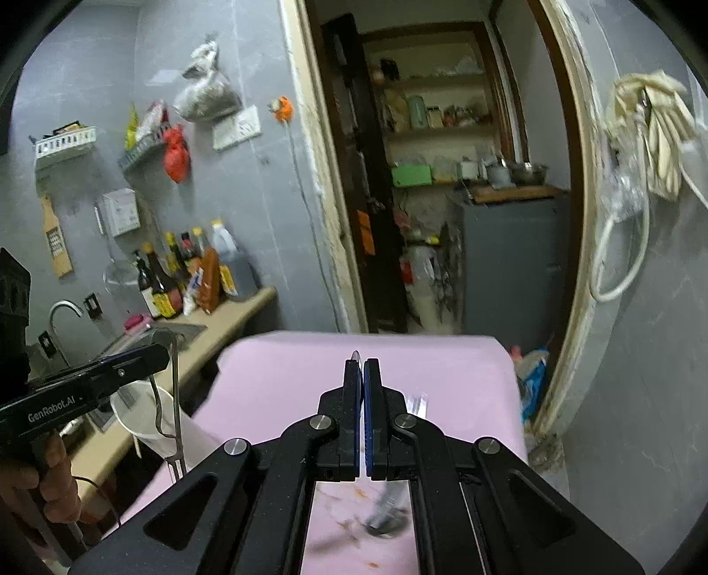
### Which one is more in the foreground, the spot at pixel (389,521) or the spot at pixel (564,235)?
the spot at pixel (389,521)

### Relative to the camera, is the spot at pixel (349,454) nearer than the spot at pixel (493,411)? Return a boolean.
true

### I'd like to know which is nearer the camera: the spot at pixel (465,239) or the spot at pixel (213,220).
the spot at pixel (213,220)

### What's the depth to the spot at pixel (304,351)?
roughly 478 mm

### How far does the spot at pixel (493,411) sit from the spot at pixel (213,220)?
roughly 900 mm

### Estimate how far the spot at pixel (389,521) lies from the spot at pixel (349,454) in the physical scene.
roughly 235 mm

